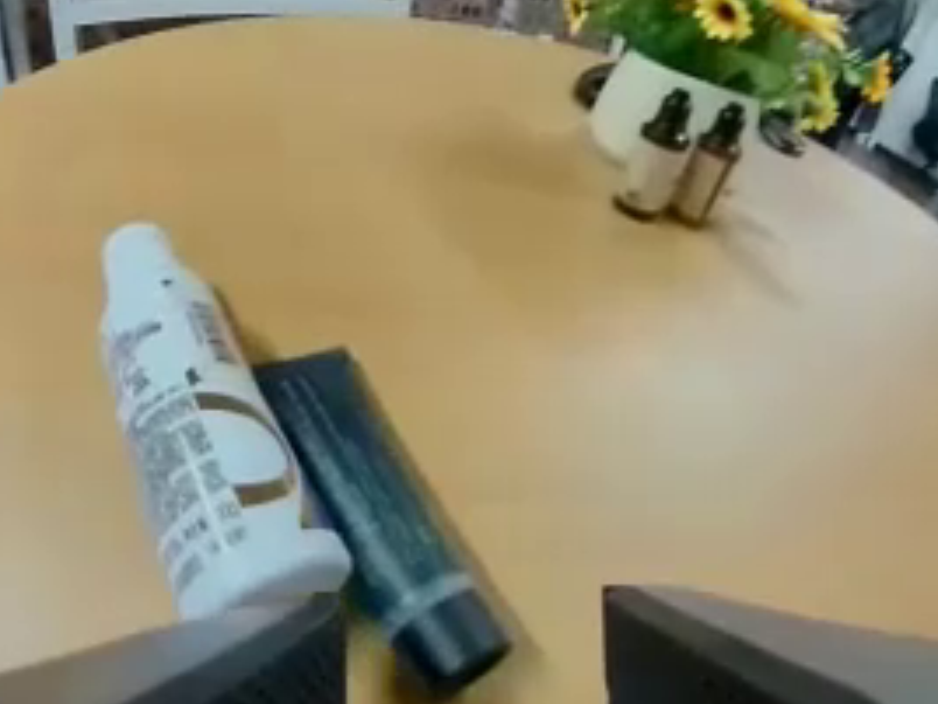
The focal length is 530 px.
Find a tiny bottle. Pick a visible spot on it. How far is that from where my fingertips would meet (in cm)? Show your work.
Where the fingertips would meet: pixel (501, 568), depth: about 11.0 cm
Tiny bottle: pixel (656, 162), depth: about 29.4 cm
Ahead = object depth - fingertip depth = 29.4 - 11.0 = 18.4 cm
Right of the fingertips: about 10.5 cm
Down from the fingertips: about -14.9 cm
Distance = sqrt(ahead^2 + right^2 + down^2) = sqrt(18.4^2 + 10.5^2 + (-14.9)^2) = 25.9 cm
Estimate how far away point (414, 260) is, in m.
0.244
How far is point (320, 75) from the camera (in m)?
0.414
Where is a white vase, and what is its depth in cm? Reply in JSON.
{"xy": [642, 82], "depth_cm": 35.3}
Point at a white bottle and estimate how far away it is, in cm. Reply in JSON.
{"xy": [222, 492], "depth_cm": 10.5}
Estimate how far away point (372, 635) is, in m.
0.123
